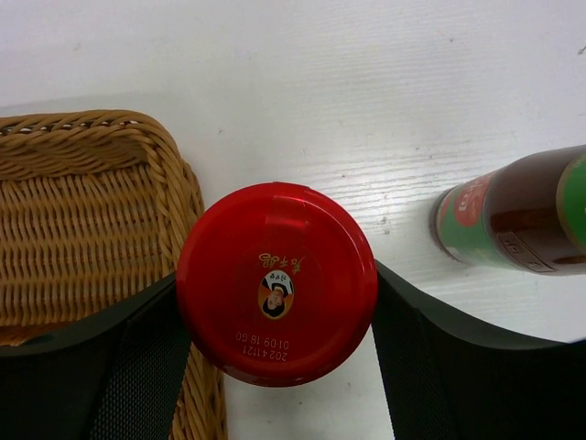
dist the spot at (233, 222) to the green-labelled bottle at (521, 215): 10.8 centimetres.
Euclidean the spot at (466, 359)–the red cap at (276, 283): 6.2 centimetres.
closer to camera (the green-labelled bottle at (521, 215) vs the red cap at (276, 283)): The red cap.
